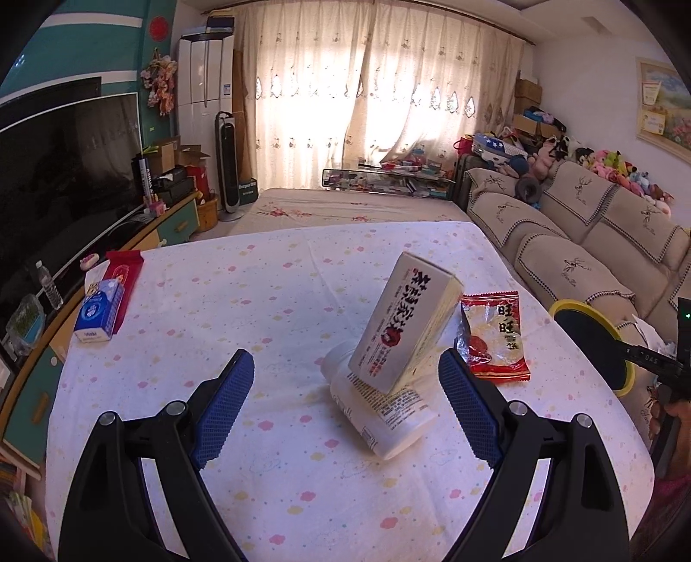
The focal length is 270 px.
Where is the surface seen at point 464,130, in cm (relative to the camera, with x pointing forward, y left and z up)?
(223.7, -128.7, 162.4)

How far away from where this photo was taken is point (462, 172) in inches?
83.70

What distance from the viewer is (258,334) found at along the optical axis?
238 millimetres

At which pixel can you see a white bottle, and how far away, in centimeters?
[380,411], 14.2 centimeters

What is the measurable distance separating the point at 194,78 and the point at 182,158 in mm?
785

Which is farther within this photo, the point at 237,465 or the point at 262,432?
the point at 262,432

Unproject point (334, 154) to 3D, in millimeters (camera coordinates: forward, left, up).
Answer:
(2487, 77, 1340)

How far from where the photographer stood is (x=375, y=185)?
2321mm

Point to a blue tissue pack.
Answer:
(99, 316)

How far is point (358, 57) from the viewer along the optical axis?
6.093 ft

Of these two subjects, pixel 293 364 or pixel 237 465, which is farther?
pixel 293 364

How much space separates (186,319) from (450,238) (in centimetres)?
37.9

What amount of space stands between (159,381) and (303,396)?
0.131 metres

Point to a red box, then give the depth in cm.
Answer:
(123, 273), 26.7 cm

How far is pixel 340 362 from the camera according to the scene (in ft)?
0.577

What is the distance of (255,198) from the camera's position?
239.3cm

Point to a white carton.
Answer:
(406, 324)

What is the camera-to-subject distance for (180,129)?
170.1cm

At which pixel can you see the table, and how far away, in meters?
(259, 294), 0.282 meters

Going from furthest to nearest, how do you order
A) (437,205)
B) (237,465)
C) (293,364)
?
(437,205) → (293,364) → (237,465)

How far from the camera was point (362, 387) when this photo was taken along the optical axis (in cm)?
15.5

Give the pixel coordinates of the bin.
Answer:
(592, 342)

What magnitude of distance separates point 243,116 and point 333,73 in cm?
98.7
